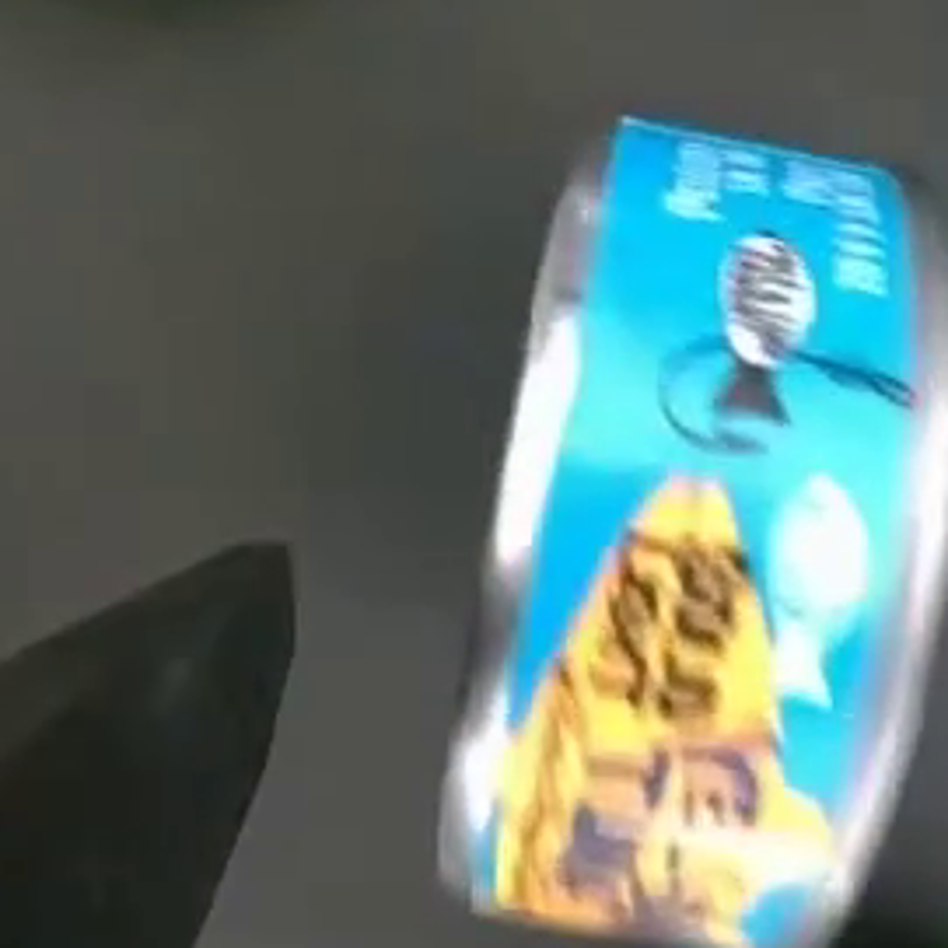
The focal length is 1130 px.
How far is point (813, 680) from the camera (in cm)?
8.6
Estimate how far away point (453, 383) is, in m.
0.165
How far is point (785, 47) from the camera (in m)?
0.158
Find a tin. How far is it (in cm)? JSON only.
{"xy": [732, 460], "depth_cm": 8.6}
